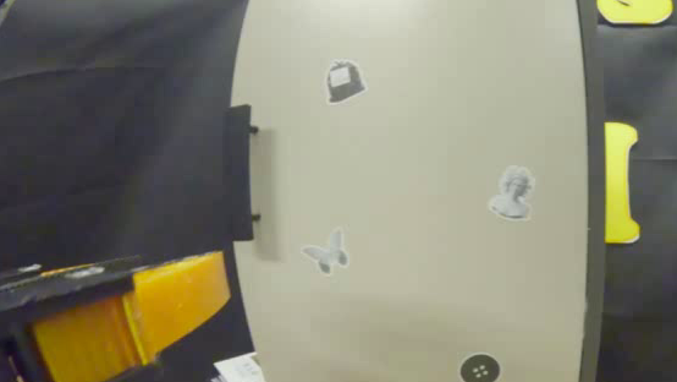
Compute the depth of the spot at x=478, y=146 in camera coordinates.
Approximately 29.3 cm
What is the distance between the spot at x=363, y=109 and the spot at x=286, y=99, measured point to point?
Approximately 7.5 cm
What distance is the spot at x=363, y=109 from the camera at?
Approximately 32.4 cm
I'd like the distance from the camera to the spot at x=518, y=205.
Approximately 28.2 cm
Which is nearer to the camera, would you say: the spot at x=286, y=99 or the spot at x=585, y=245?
The spot at x=585, y=245
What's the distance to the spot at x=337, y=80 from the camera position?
Approximately 33.2 cm
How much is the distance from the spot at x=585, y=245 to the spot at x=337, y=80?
Approximately 26.3 cm
